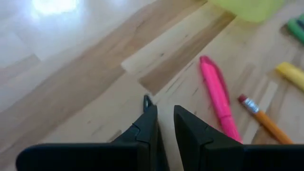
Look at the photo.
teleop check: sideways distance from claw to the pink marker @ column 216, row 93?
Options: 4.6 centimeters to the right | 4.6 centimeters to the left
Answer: 4.6 centimeters to the right
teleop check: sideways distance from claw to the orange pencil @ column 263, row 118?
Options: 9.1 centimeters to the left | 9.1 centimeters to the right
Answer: 9.1 centimeters to the right
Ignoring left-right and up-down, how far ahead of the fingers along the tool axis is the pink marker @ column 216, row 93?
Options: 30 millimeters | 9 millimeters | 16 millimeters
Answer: 30 millimeters
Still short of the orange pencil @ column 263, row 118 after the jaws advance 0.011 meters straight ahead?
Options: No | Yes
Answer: Yes
